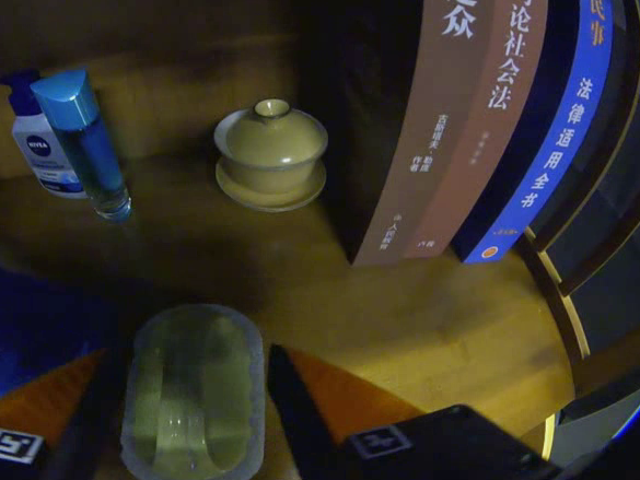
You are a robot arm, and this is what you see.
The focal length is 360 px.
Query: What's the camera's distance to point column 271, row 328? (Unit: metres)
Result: about 0.215 metres
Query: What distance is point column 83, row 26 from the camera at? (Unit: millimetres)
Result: about 177 millimetres
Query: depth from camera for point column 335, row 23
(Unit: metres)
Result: about 0.202 metres
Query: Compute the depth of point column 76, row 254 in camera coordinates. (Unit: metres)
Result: about 0.224 metres
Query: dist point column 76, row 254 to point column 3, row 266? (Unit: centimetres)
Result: about 6.9 centimetres
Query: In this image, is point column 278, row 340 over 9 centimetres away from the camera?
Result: yes
